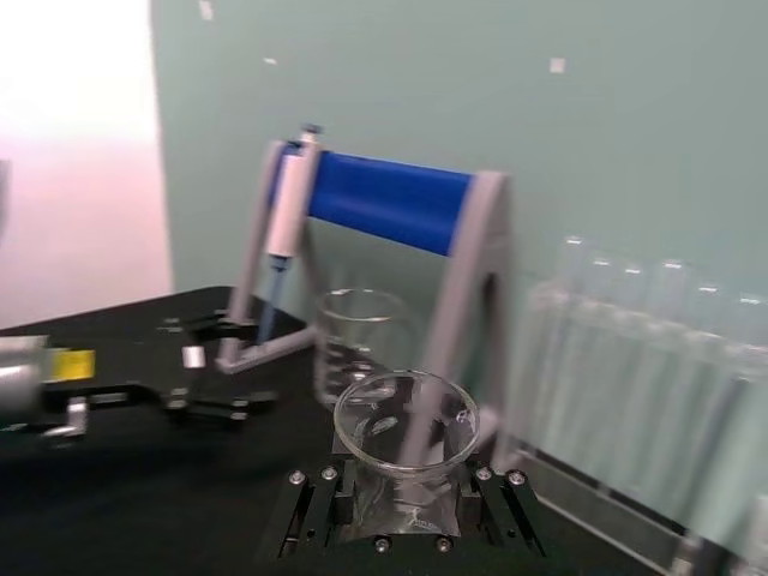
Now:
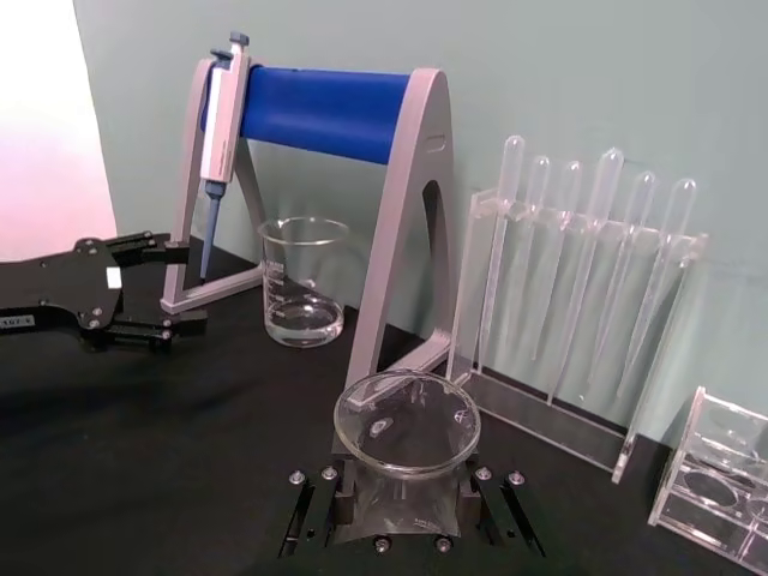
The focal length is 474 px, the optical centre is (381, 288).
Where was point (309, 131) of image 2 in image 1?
[374, 217]
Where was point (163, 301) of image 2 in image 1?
[221, 361]
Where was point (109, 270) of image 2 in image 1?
[191, 349]
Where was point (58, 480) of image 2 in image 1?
[127, 546]
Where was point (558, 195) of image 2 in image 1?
[617, 294]
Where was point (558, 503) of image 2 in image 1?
out of view
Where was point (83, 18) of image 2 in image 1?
[163, 90]
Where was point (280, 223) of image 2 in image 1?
[337, 295]
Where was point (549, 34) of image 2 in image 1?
[607, 139]
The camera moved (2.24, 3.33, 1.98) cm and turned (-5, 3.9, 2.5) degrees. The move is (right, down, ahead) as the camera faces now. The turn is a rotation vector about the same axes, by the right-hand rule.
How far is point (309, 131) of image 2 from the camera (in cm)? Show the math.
Same point in image 1: (374, 217)
Lens distortion: small
With the camera's turn undone = (374, 217) rotated by (5, -3.9, -2.5) degrees = (337, 175)
Parallax in y = 175 - 131 = 44 px
Pixels from centre = 175 - 288 = -113 px
Depth = (focal length * move down - pixels from centre * move ahead) / parallax = (474 * 3.33 - (-113) * 1.98) / 44 = (1578.42 - (-223.74)) / 44 = 1802.16 / 44 = 41.0 cm
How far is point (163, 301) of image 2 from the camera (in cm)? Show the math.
Same point in image 1: (221, 361)
Lens distortion: small
With the camera's turn undone = (221, 361) rotated by (5, -3.9, -2.5) degrees = (189, 328)
Parallax in y = 328 - 301 = 27 px
Pixels from centre = 328 - 288 = 40 px
Depth = (focal length * move down - pixels from centre * move ahead) / parallax = (474 * 3.33 - 40 * 1.98) / 27 = (1578.42 - 79.2) / 27 = 1499.22 / 27 = 55.5 cm
